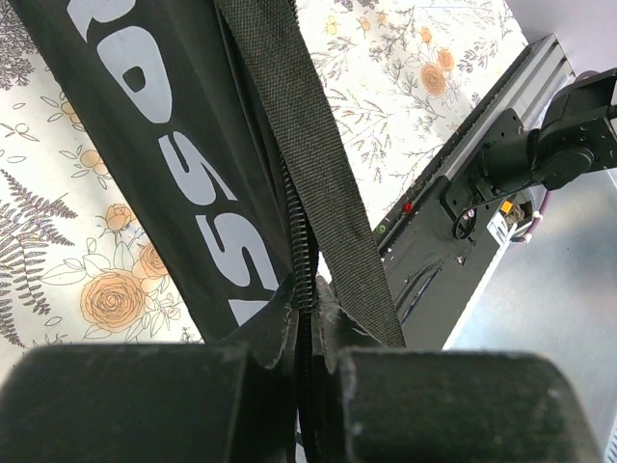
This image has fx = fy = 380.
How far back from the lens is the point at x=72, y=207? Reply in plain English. The camera is separated from the point at x=72, y=207 by 248 mm.
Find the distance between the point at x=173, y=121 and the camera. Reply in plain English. From the lens, the point at x=173, y=121 is about 182 mm away.
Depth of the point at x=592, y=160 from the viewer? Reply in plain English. The z-distance from the camera to the point at x=592, y=160 is 342 mm.
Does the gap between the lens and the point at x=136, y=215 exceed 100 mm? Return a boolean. true
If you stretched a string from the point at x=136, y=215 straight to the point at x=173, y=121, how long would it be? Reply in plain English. The straight-line distance between the point at x=136, y=215 and the point at x=173, y=121 is 104 mm.
